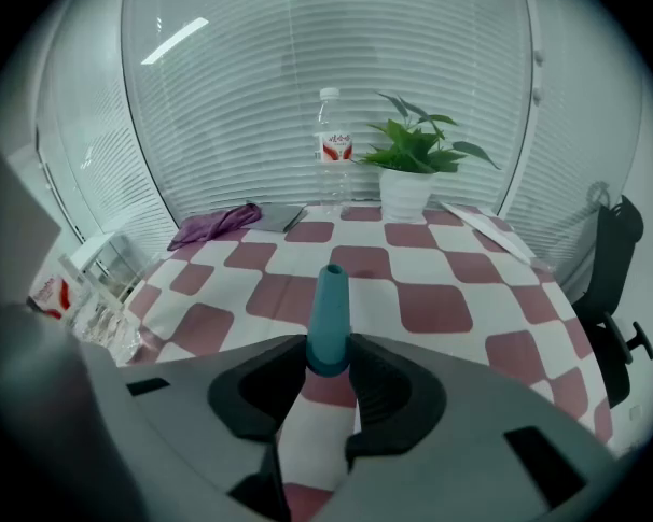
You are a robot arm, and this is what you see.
Q: I want to know how far the checked tablecloth at <440, 305> is from the camera.
A: Approx. 160 mm.
Q: depth from camera for the teal tapered marker at <331, 305>
A: Approx. 118 mm.
Q: How far is point <398, 116> from me, looking through this camera?
A: Approx. 250 mm.
Q: how far away is point <303, 193> from the camera in this shot
A: Approx. 405 mm.
Q: what is distance of point <420, 221> to the camera
A: Approx. 286 mm.
Q: How far back from the lens is point <224, 120>?
A: Approx. 279 mm.
Q: What's the depth of point <297, 304> in this frame?
A: Approx. 184 mm.
